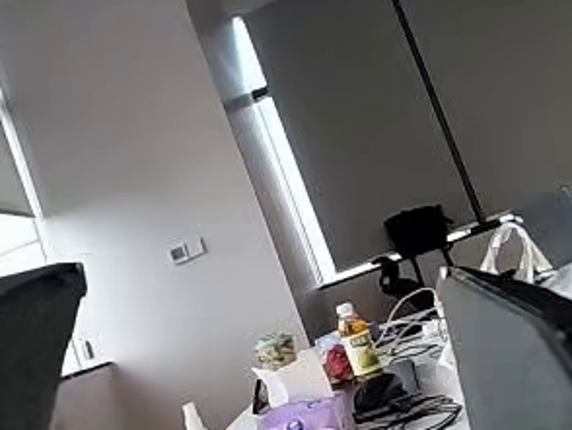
Is the spot at pixel <549, 376> nearer to the point the photo was taken from than the spot at pixel <59, 296>?
yes
Is it the case that the spot at pixel <561, 355> lies farther from the camera than the spot at pixel <563, 195>?
no
The spot at pixel <516, 236> — depth?
~35.8 in
